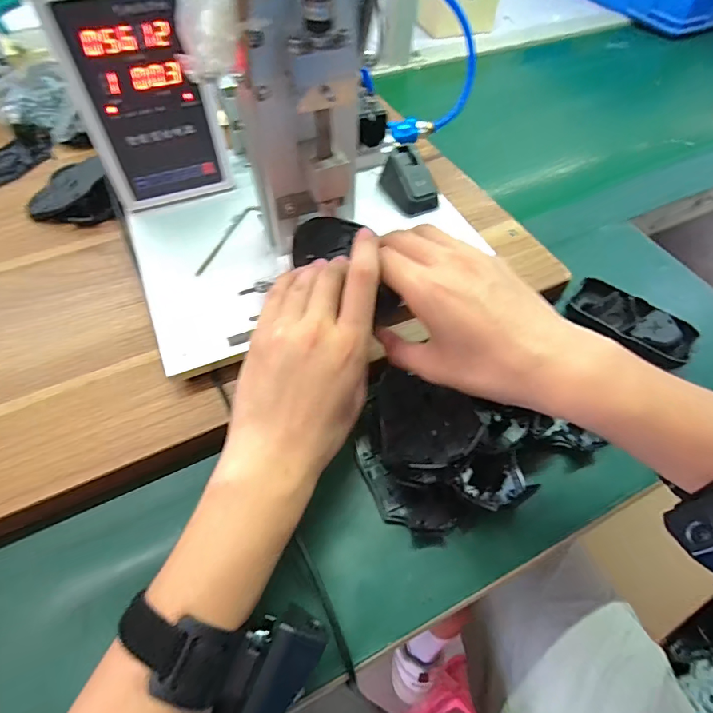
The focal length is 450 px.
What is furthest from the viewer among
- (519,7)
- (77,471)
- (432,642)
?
(519,7)

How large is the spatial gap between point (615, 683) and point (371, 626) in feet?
0.85

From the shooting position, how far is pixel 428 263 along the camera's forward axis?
0.27 m

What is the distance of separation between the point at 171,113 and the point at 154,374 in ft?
0.75

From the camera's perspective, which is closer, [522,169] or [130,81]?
[130,81]

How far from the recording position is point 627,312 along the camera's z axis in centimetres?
42.5

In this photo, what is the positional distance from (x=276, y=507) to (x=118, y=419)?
6.75 inches

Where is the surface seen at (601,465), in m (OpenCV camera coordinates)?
(0.189, 0.084, 0.350)

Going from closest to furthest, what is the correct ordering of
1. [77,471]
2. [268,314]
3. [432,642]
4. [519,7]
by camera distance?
[268,314]
[77,471]
[432,642]
[519,7]

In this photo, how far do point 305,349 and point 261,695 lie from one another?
185mm

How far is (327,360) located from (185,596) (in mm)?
143

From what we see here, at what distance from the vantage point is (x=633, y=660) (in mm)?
408

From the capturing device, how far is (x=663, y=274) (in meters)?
0.49

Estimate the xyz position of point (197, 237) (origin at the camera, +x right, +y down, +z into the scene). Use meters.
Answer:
(-0.149, -0.111, 0.423)

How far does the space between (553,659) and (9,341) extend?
0.56 metres

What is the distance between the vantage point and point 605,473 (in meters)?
0.35

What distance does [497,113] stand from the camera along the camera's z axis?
1.01m

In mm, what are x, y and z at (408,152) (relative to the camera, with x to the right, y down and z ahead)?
(51, -202, 449)

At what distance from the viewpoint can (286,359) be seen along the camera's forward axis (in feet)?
0.86

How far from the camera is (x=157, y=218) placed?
0.43 metres

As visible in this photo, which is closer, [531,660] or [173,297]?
[173,297]

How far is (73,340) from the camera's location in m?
0.39

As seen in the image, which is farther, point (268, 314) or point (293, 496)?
point (268, 314)
